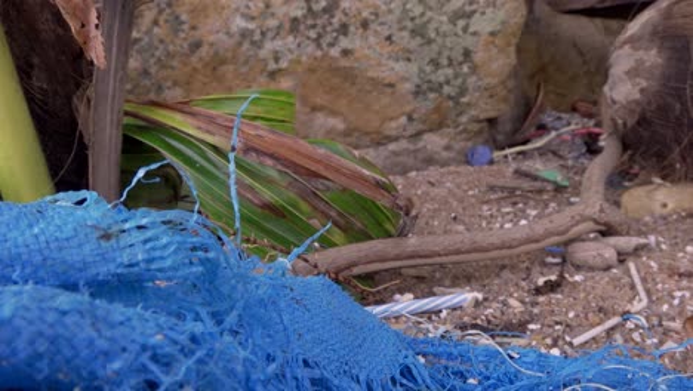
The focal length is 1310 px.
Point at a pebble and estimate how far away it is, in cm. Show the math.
Location: (625, 243)
Edge pixels: (600, 240), (647, 245)
Span in the image = √((647 − 600)² + (245 − 240)²) = 47 px
Actual span ≈ 2.8 cm
Distance = focal length × actual span / span in the image = 1310 × 2.8 / 47 = 78.0 cm
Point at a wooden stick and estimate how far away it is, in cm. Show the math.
Location: (477, 240)
Edge pixels: (296, 273), (604, 202)
Span in the image = √((604 − 296)² + (273 − 202)²) = 316 px
Actual span ≈ 18.0 cm
Distance = focal length × actual span / span in the image = 1310 × 18.0 / 316 = 74.6 cm
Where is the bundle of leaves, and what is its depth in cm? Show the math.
Location: (262, 171)
Edge pixels: (126, 123), (407, 224)
Span in the image = √((407 − 126)² + (224 − 123)²) = 299 px
Actual span ≈ 16.2 cm
Distance = focal length × actual span / span in the image = 1310 × 16.2 / 299 = 71.0 cm
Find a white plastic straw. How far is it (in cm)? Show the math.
Location: (424, 305)
Edge pixels: (367, 310), (481, 296)
Span in the image = √((481 − 367)² + (310 − 296)²) = 115 px
Actual span ≈ 6.2 cm
Distance = focal length × actual span / span in the image = 1310 × 6.2 / 115 = 70.6 cm
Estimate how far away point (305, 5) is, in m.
0.928
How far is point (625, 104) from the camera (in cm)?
87.7
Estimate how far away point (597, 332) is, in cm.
69.0
